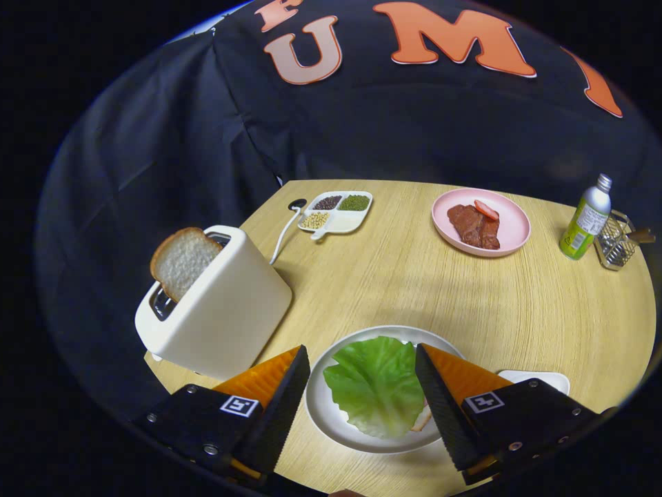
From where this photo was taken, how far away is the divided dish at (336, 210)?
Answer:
52.1 centimetres
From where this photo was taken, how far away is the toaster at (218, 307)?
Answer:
23.7 centimetres
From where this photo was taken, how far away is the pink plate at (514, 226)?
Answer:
33.6 centimetres
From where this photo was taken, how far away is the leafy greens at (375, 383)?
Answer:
20.6 centimetres
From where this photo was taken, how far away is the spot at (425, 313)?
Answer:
29.1 centimetres
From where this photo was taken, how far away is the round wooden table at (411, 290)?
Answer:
32.9 centimetres
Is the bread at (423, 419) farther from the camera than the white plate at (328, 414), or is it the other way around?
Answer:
the white plate
